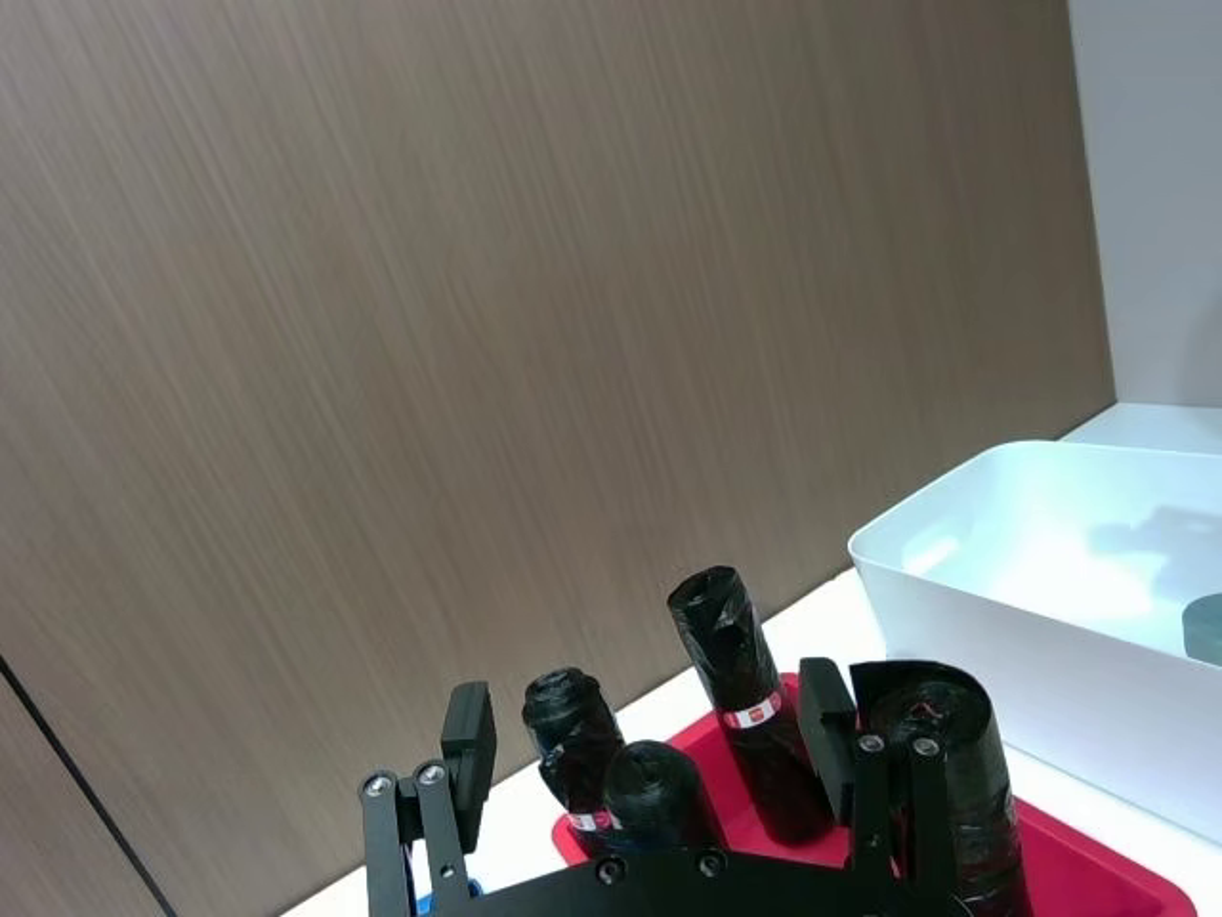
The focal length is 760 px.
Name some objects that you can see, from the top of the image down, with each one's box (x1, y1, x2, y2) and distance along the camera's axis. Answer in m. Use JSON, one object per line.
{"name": "white plastic bin", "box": [850, 441, 1222, 842], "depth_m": 0.564}
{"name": "black wrapped bottle", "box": [668, 565, 832, 844], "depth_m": 0.396}
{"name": "black wrapped bottle", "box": [850, 661, 1031, 917], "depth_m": 0.283}
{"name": "black wrapped bottle", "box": [523, 667, 624, 856], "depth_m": 0.362}
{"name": "red tray", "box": [552, 713, 1197, 917], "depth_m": 0.312}
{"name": "black wrapped bottle", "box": [603, 741, 724, 850], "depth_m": 0.279}

